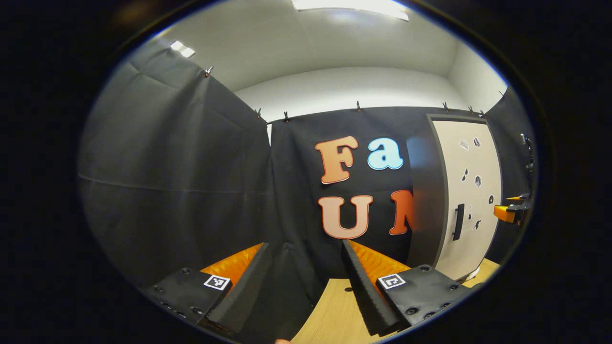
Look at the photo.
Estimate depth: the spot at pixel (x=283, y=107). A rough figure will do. 59 in
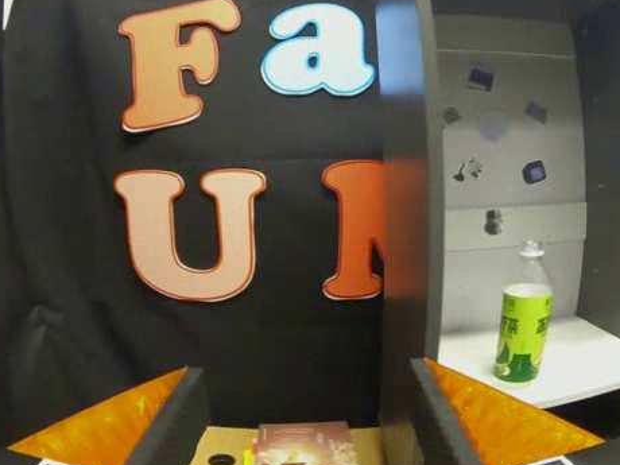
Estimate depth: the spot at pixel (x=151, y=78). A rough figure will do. 33 in
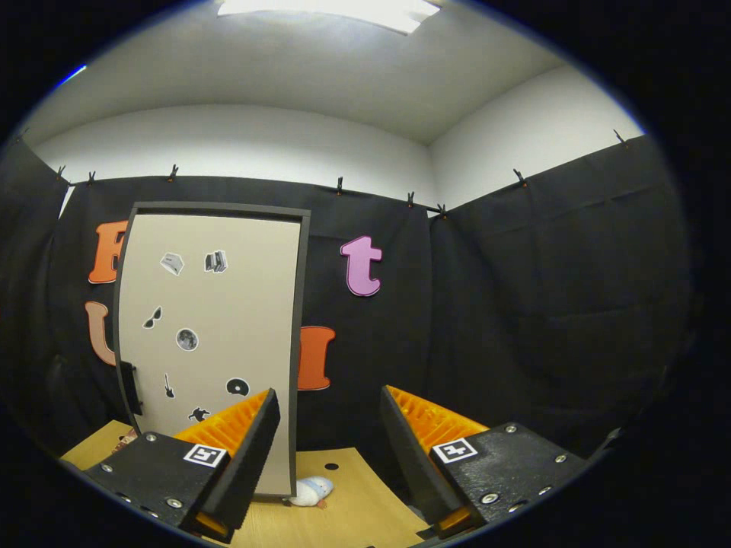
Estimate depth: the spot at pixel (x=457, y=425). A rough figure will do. 3 in
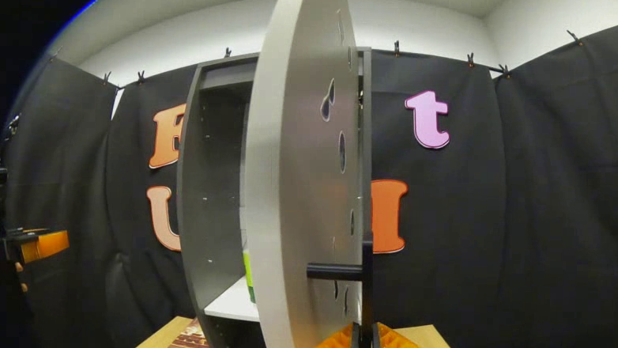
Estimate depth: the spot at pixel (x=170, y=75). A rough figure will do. 44 in
